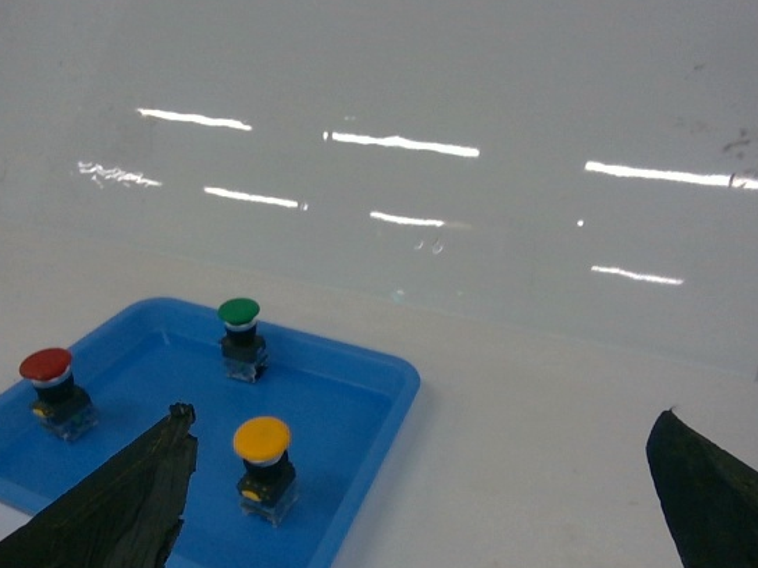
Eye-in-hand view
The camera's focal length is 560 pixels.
To get to the red button in this view, which way must the yellow cap at (x=263, y=439) slide, left or right? -> left
Would the fingertips overshoot the level of the yellow cap at (x=263, y=439) were the gripper moved 30 centimetres forward along its axis? Yes or no? -> yes
